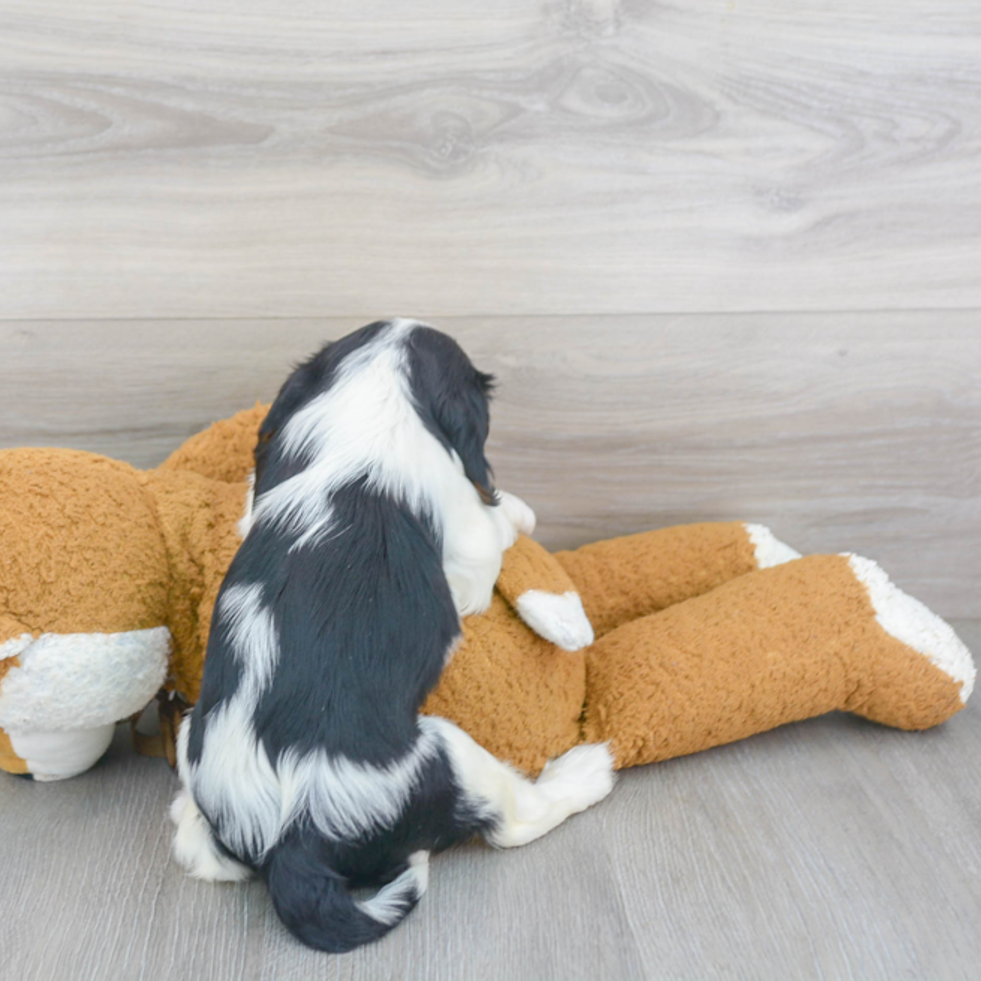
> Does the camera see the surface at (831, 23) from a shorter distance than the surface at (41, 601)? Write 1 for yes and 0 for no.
0
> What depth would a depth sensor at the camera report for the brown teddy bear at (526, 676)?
68.2 cm.
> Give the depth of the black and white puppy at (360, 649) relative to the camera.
59.7 cm.
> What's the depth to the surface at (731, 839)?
67.2 cm.
